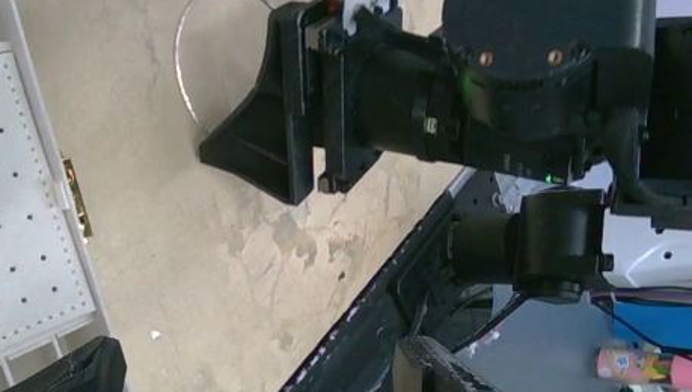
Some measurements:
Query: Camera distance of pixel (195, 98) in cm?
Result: 39.2 centimeters, roughly.
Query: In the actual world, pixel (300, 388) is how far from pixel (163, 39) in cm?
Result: Straight line: 24.7 centimeters.
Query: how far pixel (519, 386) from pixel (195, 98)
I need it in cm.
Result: Just about 48.6 centimeters.
